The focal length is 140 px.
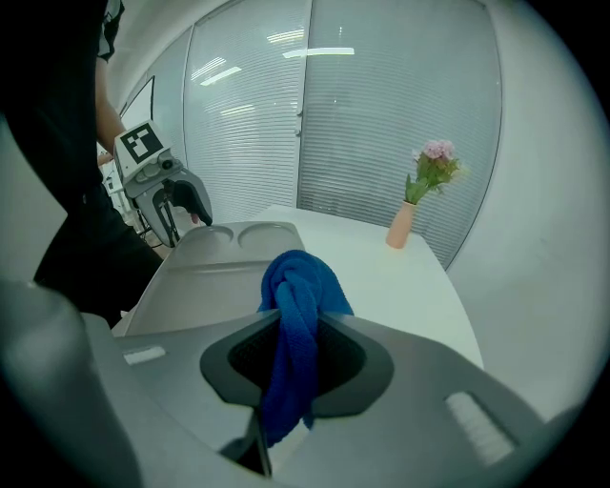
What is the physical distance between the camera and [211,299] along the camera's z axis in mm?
122

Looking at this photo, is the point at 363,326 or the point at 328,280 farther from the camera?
the point at 328,280

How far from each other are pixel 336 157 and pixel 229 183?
722 millimetres

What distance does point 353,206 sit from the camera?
74.3cm

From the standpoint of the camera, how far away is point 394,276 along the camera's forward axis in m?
0.270

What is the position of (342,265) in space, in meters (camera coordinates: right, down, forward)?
(0.078, 0.051, 0.294)

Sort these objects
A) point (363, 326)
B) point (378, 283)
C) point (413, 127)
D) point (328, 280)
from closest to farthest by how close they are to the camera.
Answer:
1. point (363, 326)
2. point (328, 280)
3. point (378, 283)
4. point (413, 127)

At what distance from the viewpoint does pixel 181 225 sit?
1.402m

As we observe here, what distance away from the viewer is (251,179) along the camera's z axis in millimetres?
827

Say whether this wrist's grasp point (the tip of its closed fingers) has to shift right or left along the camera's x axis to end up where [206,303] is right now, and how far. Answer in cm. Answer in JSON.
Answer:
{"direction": "left", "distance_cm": 8.9}

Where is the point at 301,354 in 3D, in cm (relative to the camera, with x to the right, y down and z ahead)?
(-0.2, 6.9, 7.5)

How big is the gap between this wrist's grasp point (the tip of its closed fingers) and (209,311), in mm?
85

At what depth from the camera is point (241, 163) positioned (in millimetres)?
791

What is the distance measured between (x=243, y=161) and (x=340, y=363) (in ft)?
3.265

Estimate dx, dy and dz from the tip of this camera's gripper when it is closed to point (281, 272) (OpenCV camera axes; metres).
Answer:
(-0.011, -0.029, 0.004)

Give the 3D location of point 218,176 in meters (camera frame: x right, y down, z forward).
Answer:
(-0.617, -0.461, 0.888)

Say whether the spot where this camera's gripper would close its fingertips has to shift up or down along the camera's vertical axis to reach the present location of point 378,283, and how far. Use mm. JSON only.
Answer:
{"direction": "down", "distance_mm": 29}

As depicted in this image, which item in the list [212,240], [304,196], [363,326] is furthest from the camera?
[304,196]

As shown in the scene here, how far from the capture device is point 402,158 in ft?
1.771

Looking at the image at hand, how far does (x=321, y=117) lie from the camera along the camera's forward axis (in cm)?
56.4

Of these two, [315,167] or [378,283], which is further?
[315,167]

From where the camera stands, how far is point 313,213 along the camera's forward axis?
50.8 centimetres

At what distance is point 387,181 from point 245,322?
77.9cm

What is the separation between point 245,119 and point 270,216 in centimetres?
68.8

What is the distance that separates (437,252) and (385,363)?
0.988 metres

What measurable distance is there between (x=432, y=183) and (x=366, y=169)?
0.412 metres
